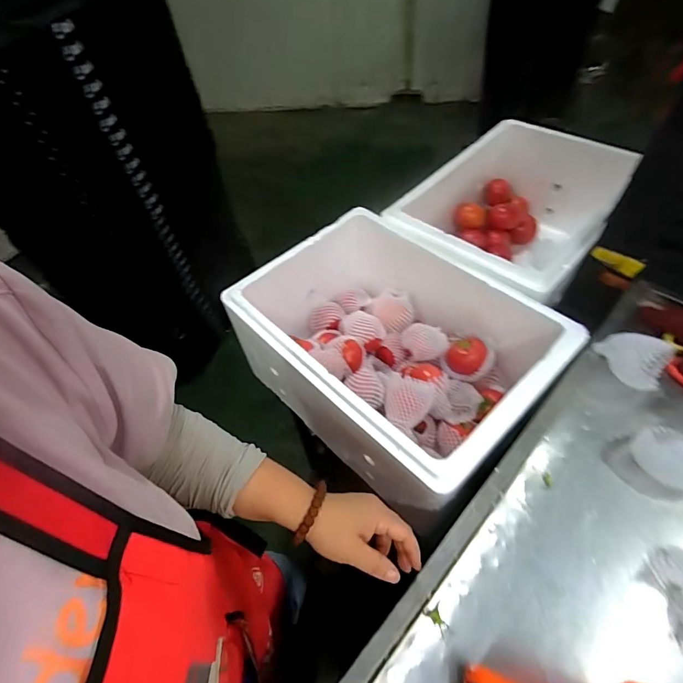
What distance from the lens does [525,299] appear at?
2.223ft

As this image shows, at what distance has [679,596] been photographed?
0.43 m

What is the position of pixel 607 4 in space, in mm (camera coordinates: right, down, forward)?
(1134, -1437, 1822)

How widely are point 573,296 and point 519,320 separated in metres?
0.33

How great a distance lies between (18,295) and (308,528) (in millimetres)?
307

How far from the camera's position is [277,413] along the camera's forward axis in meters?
1.38

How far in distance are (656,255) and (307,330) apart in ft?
2.11

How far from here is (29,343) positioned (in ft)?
0.70

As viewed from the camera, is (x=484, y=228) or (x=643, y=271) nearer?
(x=643, y=271)

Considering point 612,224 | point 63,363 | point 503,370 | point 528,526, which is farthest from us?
point 503,370

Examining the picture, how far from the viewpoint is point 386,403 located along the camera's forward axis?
2.393 feet

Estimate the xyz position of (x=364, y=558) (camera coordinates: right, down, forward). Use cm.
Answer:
(2.3, 21.5, 39.6)

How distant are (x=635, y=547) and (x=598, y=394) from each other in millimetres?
206

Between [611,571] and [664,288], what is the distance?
1.537ft

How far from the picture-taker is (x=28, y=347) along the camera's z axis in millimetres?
213

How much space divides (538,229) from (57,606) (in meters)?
1.17

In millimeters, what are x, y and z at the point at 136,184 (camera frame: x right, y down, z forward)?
(-554, -422, 1113)

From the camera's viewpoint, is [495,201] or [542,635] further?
[495,201]

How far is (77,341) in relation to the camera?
24.1cm

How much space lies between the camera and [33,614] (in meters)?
0.16

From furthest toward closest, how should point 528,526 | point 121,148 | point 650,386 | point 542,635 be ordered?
1. point 121,148
2. point 650,386
3. point 528,526
4. point 542,635

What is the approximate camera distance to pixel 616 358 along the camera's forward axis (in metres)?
0.59

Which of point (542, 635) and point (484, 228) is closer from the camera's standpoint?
point (542, 635)
